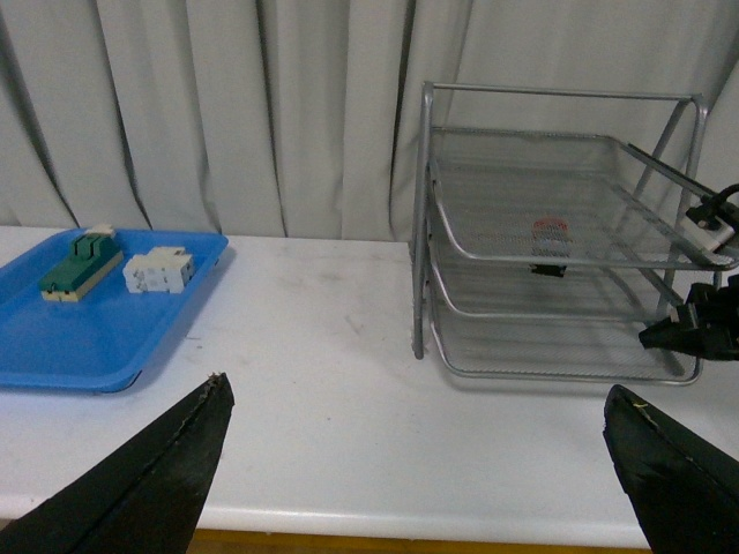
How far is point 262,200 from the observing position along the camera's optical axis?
0.70m

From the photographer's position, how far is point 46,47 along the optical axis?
1.901ft

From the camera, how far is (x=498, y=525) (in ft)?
1.12

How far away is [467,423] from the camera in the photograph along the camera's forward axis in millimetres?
424

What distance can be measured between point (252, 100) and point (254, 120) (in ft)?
0.08

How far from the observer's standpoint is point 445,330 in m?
0.54

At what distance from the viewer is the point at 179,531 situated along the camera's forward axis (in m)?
0.08

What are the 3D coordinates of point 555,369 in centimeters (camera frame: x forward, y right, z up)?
(48.7, 19.8, -9.1)

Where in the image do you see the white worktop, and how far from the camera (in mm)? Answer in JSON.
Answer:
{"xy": [335, 345], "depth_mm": 515}

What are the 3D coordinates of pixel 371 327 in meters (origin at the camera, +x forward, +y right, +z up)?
(0.545, 0.002, -0.051)

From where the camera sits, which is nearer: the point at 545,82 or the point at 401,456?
the point at 401,456

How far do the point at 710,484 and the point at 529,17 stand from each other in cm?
61.8

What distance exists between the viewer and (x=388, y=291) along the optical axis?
2.010 ft

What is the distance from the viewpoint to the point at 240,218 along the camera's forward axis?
715 mm

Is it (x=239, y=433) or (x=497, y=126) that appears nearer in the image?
(x=239, y=433)

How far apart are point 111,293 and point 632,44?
73.0 cm

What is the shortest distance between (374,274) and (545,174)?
28.7 cm

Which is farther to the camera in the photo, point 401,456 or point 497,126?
point 497,126
